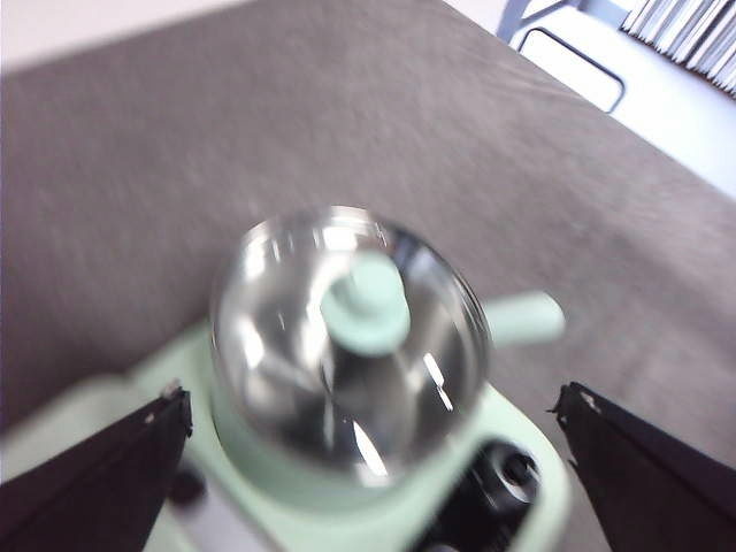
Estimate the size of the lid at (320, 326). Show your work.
True size ≈ 15.2 cm
Edges: (225, 272), (468, 410)
Size in the image = √((468 − 225)² + (410 − 272)²) = 279 px
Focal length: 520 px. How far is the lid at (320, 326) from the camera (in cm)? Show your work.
Distance from the camera = focal length × true size / size in the image = 520 × 15.2 / 279 = 28.3 cm
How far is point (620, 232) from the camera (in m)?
0.63
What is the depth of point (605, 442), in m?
0.10
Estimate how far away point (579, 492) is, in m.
0.42
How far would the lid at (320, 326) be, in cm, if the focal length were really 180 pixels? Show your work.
Distance from the camera = focal length × true size / size in the image = 180 × 15.2 / 279 = 9.8 cm
